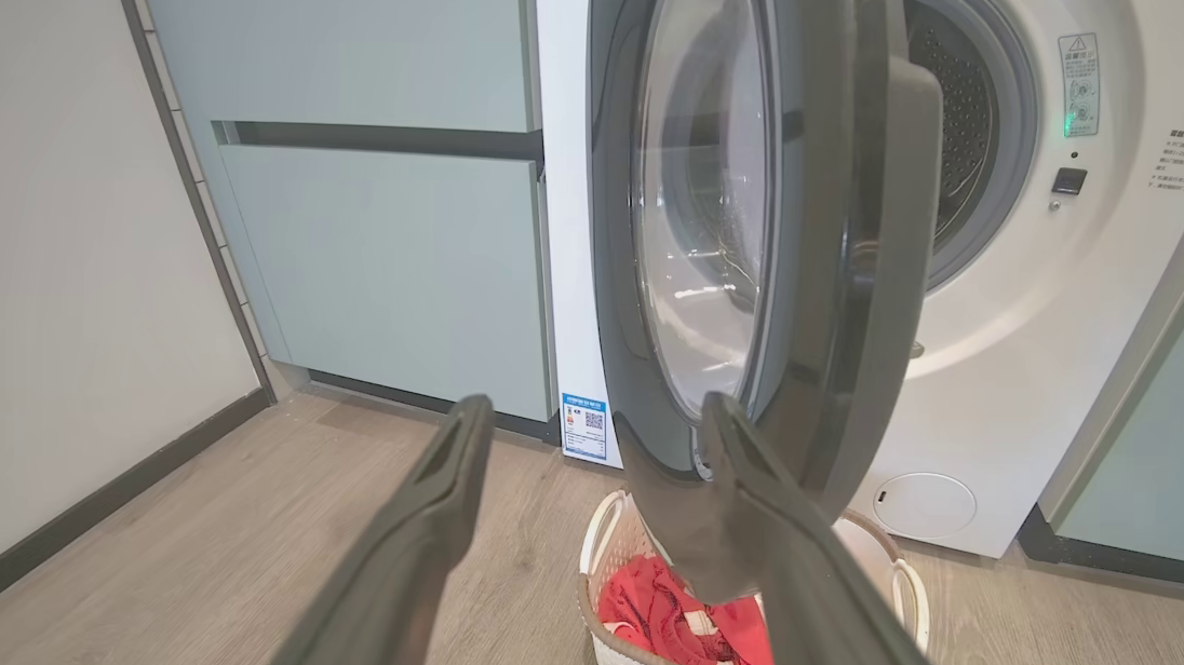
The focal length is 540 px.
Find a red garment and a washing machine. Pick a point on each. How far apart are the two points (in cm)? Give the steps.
Red garment: at (709, 638), depth ≈ 48.9 cm
Washing machine: at (1093, 68), depth ≈ 40.0 cm
Gap across the image ≈ 56.7 cm
Depth gap = 48.9 - 40.0 = 8.9 cm
Total distance = √(gap across the image² + depth gap²) = √(56.7² + 8.9²) = 57.4 cm
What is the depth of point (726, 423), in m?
0.097
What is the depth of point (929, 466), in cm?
61.2
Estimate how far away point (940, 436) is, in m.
0.587
